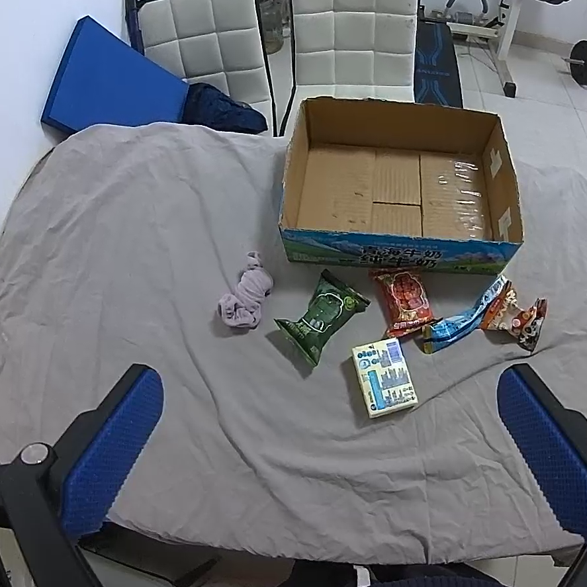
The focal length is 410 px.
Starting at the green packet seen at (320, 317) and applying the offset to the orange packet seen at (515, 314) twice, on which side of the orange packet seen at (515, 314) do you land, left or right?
right
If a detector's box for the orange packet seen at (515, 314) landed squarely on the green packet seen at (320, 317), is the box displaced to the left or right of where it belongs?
left
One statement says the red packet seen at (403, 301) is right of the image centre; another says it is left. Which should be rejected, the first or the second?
the second
